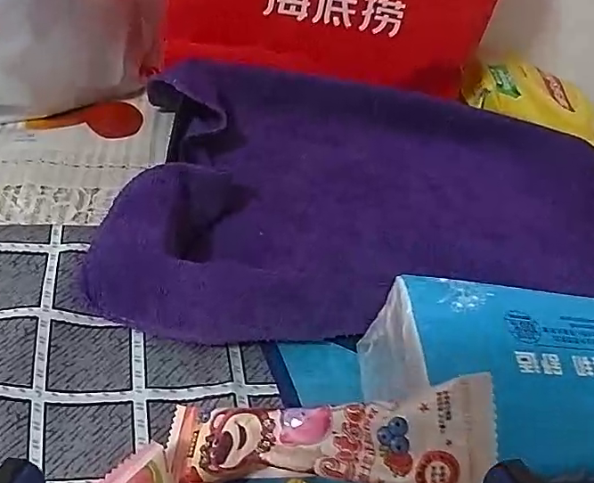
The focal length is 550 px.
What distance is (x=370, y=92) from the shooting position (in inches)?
15.05

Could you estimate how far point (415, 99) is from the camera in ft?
1.272

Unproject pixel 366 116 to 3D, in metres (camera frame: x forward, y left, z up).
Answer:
(0.386, -0.050, 0.090)

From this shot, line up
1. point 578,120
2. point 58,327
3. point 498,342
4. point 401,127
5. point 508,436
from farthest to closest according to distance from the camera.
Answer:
point 578,120
point 401,127
point 58,327
point 498,342
point 508,436

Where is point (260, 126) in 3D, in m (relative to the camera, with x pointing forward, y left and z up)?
(0.371, 0.024, 0.079)

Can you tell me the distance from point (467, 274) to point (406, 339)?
0.119 metres

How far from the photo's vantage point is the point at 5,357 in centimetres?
20.2

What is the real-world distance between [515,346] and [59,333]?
0.609 feet

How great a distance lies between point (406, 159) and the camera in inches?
14.80

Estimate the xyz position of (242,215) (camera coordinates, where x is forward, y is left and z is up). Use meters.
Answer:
(0.296, 0.029, 0.014)

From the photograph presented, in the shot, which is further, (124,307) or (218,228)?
(218,228)

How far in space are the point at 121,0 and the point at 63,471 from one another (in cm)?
30.5

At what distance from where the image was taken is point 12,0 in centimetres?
26.7

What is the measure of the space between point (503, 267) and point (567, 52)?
328 mm

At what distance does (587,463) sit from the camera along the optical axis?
16.5 centimetres

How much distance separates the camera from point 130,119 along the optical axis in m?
0.362

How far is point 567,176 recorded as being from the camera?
15.57 inches

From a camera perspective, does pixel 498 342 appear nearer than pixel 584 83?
Yes

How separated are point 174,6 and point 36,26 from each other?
0.302ft

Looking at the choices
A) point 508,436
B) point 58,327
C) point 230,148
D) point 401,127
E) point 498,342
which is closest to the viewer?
point 508,436

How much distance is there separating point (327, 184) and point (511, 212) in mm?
131

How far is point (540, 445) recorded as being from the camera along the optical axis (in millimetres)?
165

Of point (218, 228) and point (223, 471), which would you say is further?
point (218, 228)
